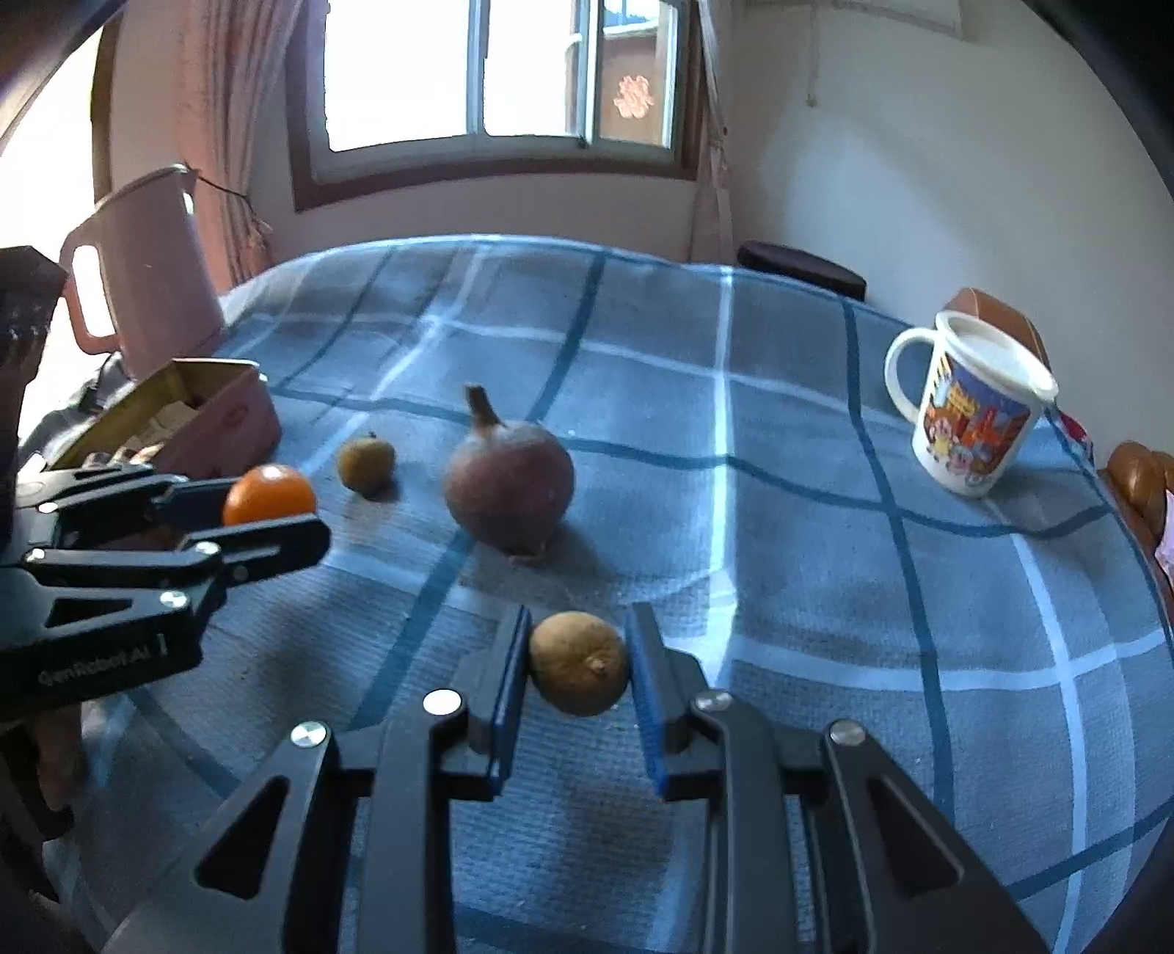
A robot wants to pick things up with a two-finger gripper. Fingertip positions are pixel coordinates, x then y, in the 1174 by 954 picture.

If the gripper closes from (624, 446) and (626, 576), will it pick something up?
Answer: No

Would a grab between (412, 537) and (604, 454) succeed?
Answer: Yes

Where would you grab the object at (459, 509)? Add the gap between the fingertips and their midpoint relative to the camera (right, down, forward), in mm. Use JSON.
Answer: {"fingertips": [[440, 545], [563, 428]], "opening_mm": 78, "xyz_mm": [-24, -9, 167]}

